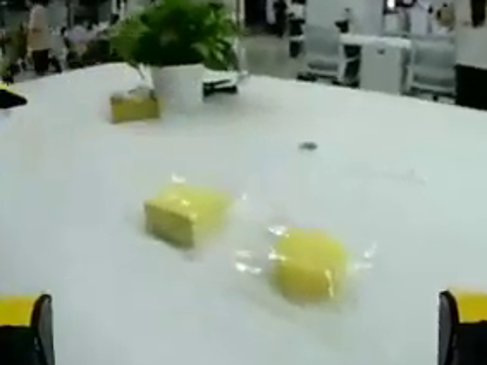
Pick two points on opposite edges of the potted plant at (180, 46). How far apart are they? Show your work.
Real span ≈ 25.3 cm
Edges: (150, 71), (223, 11)
Span in the image = √((223 − 150)² + (71 − 11)²) = 94 px
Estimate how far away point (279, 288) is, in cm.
34.8
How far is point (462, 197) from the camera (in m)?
0.491
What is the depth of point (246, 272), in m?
0.373
